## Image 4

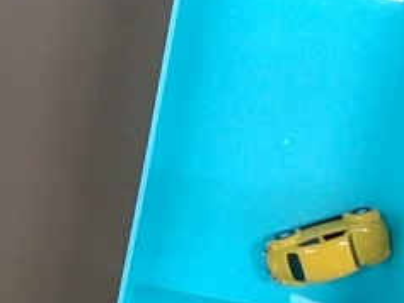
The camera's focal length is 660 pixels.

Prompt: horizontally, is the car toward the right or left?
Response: right

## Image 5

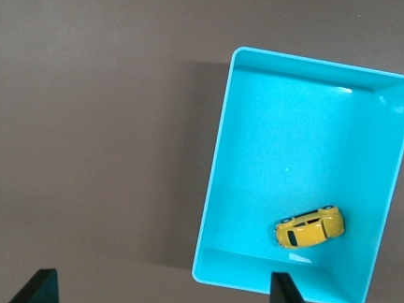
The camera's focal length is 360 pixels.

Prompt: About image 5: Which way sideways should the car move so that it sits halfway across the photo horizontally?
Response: left

